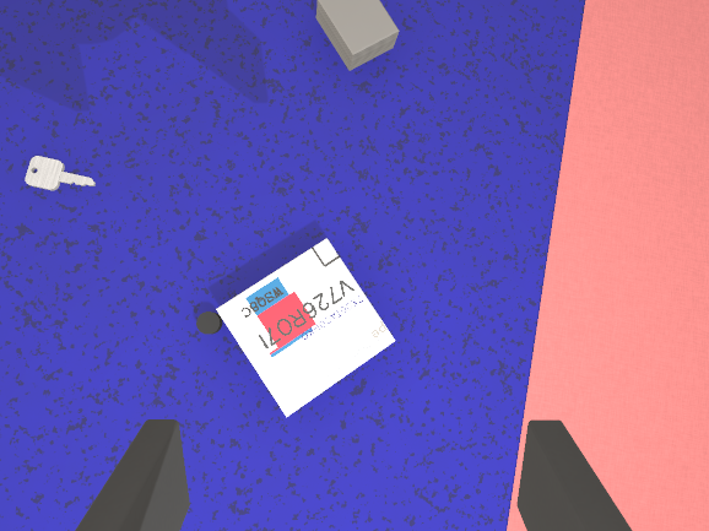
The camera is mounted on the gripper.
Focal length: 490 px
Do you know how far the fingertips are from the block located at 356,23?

about 32.9 cm

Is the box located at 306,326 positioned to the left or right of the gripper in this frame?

left

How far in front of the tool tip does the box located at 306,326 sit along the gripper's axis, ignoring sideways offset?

about 20.4 cm

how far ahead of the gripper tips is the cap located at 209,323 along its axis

about 21.2 cm

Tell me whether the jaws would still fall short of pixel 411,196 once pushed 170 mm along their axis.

yes

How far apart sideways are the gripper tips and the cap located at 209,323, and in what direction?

left: 9.4 cm

